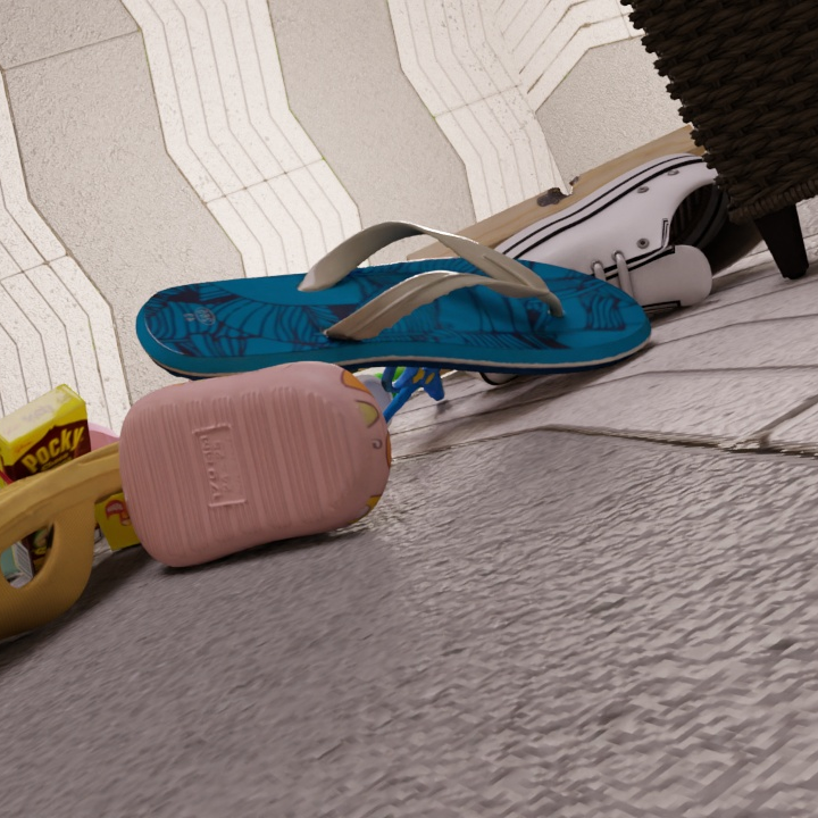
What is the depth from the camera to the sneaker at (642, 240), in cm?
69.0
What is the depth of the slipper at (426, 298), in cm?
58.1
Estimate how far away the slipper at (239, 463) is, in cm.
52.7
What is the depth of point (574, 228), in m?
0.84
